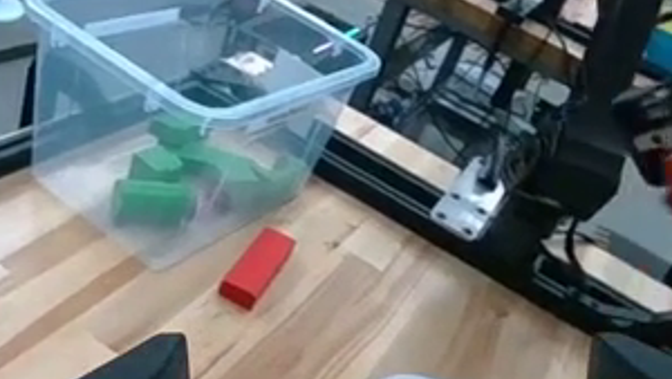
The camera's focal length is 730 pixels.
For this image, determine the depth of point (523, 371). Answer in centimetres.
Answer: 59.7 cm.
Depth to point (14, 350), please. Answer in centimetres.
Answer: 43.3 cm.
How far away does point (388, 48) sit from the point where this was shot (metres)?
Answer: 1.866 m.
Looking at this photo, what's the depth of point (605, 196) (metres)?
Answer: 0.635 m.
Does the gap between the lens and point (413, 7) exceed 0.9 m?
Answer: Yes.
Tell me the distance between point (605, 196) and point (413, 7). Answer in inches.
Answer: 46.2 in.
